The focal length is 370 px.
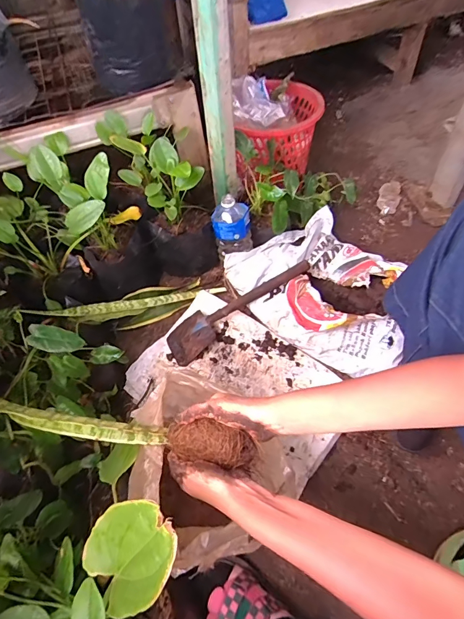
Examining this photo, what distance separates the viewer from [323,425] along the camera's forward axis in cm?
43.7

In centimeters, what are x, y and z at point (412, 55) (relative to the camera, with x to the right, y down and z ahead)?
(65.3, -92.0, 134.6)

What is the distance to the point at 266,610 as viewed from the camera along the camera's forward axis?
54.6 cm

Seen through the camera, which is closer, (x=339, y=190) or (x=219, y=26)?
(x=219, y=26)

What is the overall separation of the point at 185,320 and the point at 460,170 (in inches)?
31.52

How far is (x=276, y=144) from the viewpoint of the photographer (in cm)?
96.1

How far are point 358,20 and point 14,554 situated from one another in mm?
1522

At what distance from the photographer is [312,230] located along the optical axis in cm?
101.2

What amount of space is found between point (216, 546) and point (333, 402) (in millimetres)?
226

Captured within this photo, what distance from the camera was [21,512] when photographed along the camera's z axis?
0.521 meters

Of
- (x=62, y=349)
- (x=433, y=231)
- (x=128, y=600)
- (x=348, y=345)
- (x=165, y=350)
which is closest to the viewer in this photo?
(x=128, y=600)

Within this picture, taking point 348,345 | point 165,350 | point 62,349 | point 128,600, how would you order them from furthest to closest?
point 165,350
point 348,345
point 62,349
point 128,600

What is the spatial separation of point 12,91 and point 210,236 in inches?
21.11

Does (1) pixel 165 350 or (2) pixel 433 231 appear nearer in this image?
(1) pixel 165 350

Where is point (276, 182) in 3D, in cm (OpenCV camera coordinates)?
(11.6, -32.9, 96.3)

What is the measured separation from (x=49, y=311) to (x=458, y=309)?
31.17 inches

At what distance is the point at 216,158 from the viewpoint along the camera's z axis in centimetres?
89.8

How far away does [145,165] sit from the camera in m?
0.943

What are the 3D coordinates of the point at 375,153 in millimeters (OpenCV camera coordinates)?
(494, -538, 1281)

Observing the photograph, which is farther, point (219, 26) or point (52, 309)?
point (52, 309)

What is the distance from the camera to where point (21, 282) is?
866mm

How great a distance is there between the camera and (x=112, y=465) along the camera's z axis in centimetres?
56.5

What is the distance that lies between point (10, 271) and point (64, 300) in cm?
14.0
